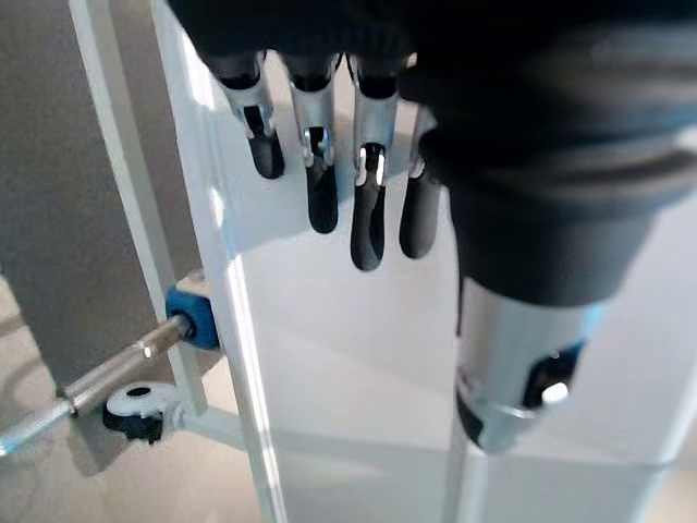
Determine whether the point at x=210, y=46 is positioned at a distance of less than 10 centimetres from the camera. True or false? true
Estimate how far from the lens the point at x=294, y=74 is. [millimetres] 106 millimetres, roughly.
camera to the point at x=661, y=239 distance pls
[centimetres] About 12.6 centimetres from the camera.
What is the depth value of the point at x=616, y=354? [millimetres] About 148 millimetres from the camera.
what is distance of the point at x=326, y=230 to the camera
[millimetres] 153 millimetres.
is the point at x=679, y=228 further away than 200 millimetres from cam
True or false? false
